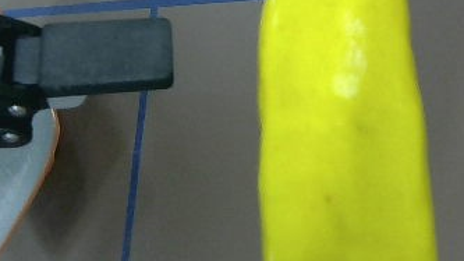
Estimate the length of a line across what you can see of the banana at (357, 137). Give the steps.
Real span ≈ 3.4 cm
Opposite edges: (261, 144), (425, 133)
Span in the image = √((425 − 261)² + (144 − 133)²) = 164 px
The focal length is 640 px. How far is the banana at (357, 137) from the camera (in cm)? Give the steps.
Depth = focal length × real span ÷ span in the image = 640 × 3.4 ÷ 164 = 13.3 cm
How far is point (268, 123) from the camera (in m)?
0.134
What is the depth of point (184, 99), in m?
0.550
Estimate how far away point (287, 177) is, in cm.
12.8
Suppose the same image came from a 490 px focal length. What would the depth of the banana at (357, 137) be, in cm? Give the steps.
Depth = focal length × real span ÷ span in the image = 490 × 3.4 ÷ 164 = 10.2 cm
